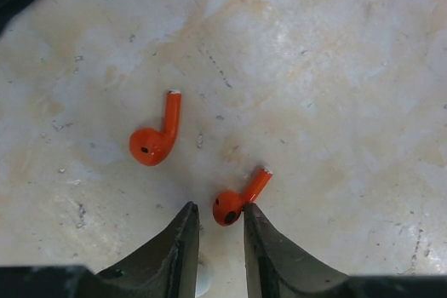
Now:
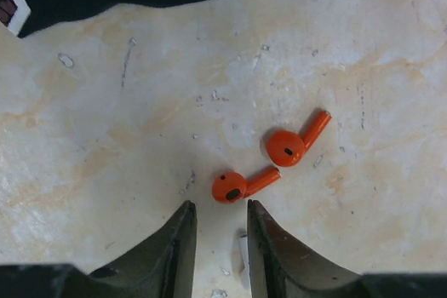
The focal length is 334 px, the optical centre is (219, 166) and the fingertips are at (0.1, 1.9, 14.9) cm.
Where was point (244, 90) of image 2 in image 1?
[82, 108]
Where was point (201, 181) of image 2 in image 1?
[91, 209]
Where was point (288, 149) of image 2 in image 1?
[143, 148]
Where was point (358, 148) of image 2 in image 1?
[238, 109]
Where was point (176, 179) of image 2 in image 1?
[67, 215]
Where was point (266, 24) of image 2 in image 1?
[66, 36]
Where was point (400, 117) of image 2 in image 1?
[268, 57]
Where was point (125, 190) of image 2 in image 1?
[27, 243]
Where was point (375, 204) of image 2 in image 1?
[293, 157]
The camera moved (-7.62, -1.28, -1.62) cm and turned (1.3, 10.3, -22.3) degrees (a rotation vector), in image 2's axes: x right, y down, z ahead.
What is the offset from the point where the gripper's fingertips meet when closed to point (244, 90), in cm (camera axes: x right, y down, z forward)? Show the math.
Match in image 1: (82, 108)
Lens distortion: small
Corrected for the turn = (82, 108) rotated by (-1.3, -10.3, 22.3) degrees = (43, 47)
Shift in x = 43 - 244 = -201 px
Pixels from centre = 43 - 219 = -176 px
Depth = (focal length · move right - pixels from centre · move ahead) / shift = (334 · (-7.62) - (-176) · (-1.62)) / (-201) = (-2545.08 - 285.12) / (-201) = -2830.2 / (-201) = 14.1 cm
Right of the camera = (x - centre x) · depth / focal length = (244 - 219) · 14.1 / 334 = 1.1 cm
Down from the camera = (y - centre y) · depth / focal length = (90 - 166) · 14.1 / 334 = -3.2 cm
From the fingertips = (right, down, depth) - fingertips = (1.1, -3.2, 14.1) - (0.1, 1.9, 14.9) = (1.0, -5.1, -0.8) cm
Between the fingers? no
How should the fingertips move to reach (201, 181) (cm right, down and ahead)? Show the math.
Match in image 1: (91, 209)
Lens distortion: small
Corrected for the turn = (91, 209) rotated by (-1.3, -10.3, 22.3) degrees = (8, 152)
Shift in x = 8 - 201 = -193 px
Pixels from centre = 8 - 219 = -211 px
Depth = (focal length · move right - pixels from centre · move ahead) / shift = (334 · (-7.62) - (-211) · (-1.62)) / (-193) = (-2545.08 - 341.82) / (-193) = -2886.9 / (-193) = 15.0 cm
Right of the camera = (x - centre x) · depth / focal length = (201 - 219) · 15.0 / 334 = -0.8 cm
Down from the camera = (y - centre y) · depth / focal length = (181 - 166) · 15.0 / 334 = 0.7 cm
From the fingertips = (right, down, depth) - fingertips = (-0.8, 0.7, 15.0) - (0.1, 1.9, 14.9) = (-0.9, -1.2, 0.1) cm
Between the fingers? maybe
